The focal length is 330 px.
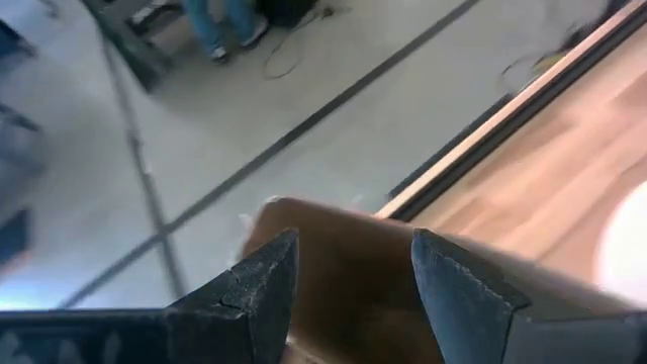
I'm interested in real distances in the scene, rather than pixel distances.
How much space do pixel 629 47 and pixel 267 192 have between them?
1.443m

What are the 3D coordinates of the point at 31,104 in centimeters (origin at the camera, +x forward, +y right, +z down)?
(326.8, -297.1, -81.3)

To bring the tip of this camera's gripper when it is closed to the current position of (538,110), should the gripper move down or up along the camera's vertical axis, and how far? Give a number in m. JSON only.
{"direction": "up", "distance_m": 0.128}

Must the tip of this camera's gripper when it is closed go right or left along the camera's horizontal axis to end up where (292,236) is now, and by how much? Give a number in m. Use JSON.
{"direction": "left", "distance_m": 0.020}

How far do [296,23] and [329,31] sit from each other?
1.113 ft

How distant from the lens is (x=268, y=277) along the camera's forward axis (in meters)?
0.071

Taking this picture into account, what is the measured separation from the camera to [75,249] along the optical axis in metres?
2.009

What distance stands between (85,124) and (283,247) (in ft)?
10.995

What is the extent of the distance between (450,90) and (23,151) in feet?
11.245

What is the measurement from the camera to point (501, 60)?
5.275 feet

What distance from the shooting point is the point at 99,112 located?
8.994ft

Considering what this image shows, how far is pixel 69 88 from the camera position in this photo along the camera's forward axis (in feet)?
10.401

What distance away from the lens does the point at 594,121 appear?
0.439 metres

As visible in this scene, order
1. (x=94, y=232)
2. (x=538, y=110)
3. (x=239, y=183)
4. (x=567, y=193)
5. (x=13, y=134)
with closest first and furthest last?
(x=567, y=193) → (x=538, y=110) → (x=239, y=183) → (x=94, y=232) → (x=13, y=134)

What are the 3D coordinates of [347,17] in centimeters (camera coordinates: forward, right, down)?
(223.8, 14.4, -115.1)

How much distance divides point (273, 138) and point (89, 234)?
1325 mm

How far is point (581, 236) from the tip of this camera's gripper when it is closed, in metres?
0.396

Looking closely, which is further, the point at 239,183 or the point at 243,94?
the point at 243,94

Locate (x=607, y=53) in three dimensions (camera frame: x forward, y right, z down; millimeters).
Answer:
(485, 421, -198)

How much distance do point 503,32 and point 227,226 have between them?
174.8 centimetres

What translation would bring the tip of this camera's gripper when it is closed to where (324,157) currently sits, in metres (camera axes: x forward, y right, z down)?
(1.566, -0.022, -0.162)

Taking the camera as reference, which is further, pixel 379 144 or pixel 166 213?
pixel 166 213

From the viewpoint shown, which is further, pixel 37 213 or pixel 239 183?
pixel 37 213

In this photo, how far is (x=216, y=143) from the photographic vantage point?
203.1 centimetres

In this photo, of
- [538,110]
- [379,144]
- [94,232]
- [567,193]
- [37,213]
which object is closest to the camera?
[567,193]

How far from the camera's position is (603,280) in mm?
349

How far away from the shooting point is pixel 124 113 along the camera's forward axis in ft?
8.518
